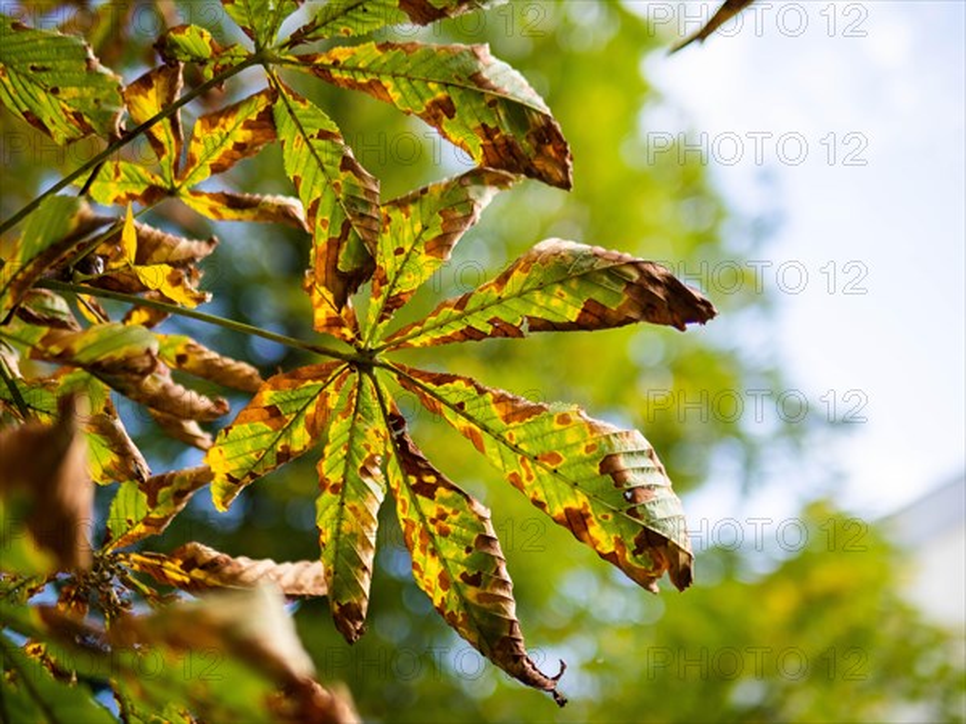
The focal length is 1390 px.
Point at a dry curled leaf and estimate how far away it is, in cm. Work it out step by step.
Pixel: (229, 571)
Edge pixels: (131, 562), (324, 580)
Span in pixels = sqrt((324 - 131)**2 + (580 - 562)**2) = 194 px
Real span ~ 8.4 cm
Depth = focal length * real span / span in pixels = 1390 * 8.4 / 194 = 60.2 cm
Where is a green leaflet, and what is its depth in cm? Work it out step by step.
Pixel: (562, 298)
Edge pixels: (388, 340), (704, 298)
Span in pixels = sqrt((704 - 388)**2 + (340 - 298)**2) = 319 px
Real span ~ 13.1 cm
Depth = focal length * real span / span in pixels = 1390 * 13.1 / 319 = 57.1 cm
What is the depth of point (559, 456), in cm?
57.0
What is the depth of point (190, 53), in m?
0.60
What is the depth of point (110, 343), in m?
0.48
